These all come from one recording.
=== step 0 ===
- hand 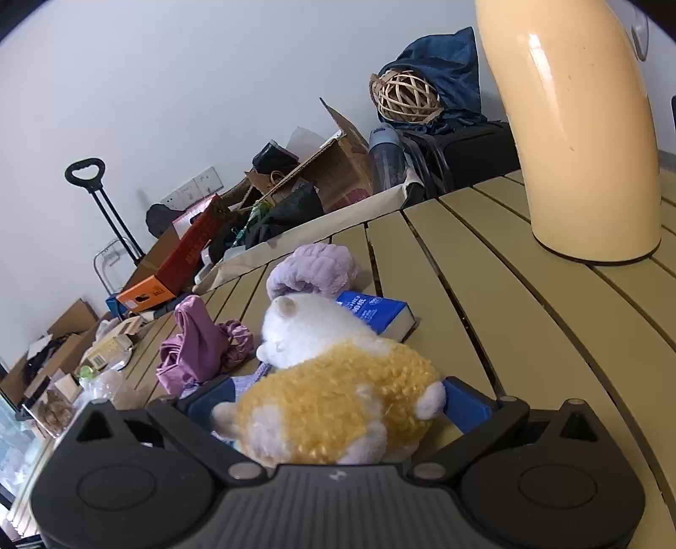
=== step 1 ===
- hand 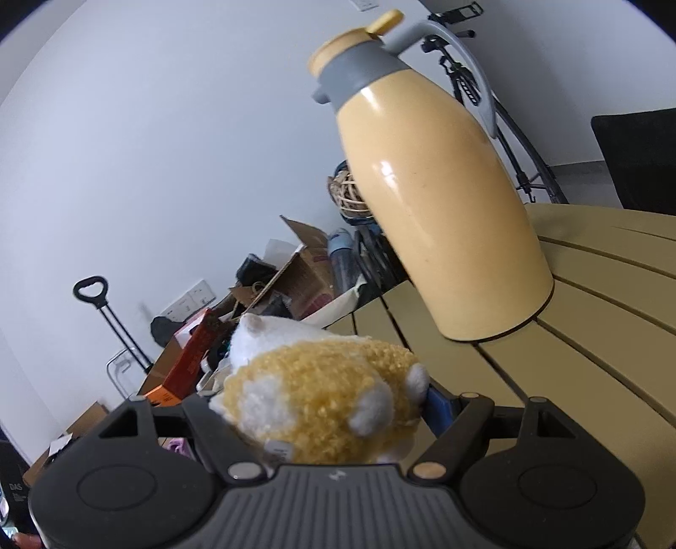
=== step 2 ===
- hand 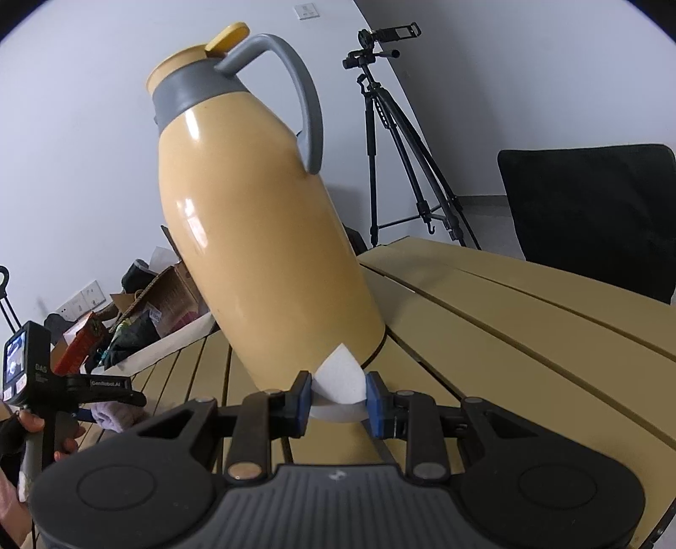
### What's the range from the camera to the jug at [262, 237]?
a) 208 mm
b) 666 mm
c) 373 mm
a) 208 mm

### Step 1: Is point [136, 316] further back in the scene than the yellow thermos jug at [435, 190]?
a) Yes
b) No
a) Yes

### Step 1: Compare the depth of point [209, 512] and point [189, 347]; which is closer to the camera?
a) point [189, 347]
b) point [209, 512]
b) point [209, 512]

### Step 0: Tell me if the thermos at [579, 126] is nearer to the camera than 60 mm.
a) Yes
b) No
b) No

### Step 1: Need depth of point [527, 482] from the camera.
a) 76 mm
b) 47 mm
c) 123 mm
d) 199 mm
b) 47 mm

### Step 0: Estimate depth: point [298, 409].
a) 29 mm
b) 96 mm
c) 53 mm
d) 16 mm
b) 96 mm

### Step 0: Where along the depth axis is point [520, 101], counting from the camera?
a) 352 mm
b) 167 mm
b) 167 mm

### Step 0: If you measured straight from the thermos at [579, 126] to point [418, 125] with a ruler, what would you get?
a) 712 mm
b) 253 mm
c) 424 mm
a) 712 mm

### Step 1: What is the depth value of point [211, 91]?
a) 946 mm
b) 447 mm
a) 946 mm

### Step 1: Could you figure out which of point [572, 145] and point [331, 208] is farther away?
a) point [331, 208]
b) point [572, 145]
b) point [572, 145]

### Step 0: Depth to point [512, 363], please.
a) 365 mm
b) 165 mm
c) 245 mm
b) 165 mm

